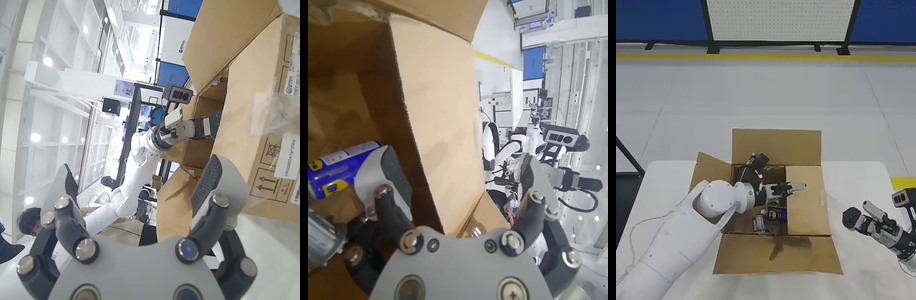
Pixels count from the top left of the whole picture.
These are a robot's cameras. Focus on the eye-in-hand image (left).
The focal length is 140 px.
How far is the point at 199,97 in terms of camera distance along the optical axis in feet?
1.358

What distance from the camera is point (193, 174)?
327 mm

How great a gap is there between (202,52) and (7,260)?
730 mm

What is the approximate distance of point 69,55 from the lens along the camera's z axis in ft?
12.809

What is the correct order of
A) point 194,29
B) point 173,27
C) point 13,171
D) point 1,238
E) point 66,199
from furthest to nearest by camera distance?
point 13,171 > point 173,27 > point 1,238 > point 194,29 > point 66,199

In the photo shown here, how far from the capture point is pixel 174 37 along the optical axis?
245.0 cm

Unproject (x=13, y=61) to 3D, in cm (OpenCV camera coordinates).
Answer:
(-318.3, -206.3, 281.1)

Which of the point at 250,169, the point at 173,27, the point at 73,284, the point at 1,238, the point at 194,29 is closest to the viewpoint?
the point at 73,284

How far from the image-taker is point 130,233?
2.900 ft

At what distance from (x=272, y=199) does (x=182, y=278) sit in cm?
16.2

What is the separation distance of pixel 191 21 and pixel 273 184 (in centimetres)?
286.3

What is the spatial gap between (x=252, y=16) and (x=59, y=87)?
4.625 meters

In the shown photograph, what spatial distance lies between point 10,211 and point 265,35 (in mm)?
5028

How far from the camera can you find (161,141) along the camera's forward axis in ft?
1.165

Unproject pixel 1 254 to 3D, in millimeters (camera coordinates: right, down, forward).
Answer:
(-421, 296, 329)

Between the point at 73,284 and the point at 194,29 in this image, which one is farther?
the point at 194,29

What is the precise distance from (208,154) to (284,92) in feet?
1.027

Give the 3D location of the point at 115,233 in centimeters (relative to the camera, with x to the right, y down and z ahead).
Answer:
(-22.7, 54.6, 86.8)

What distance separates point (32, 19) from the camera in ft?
8.742

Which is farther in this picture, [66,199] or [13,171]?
[13,171]

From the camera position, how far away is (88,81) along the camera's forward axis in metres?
3.714

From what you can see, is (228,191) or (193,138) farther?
(193,138)

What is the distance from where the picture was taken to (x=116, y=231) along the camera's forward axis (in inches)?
34.68
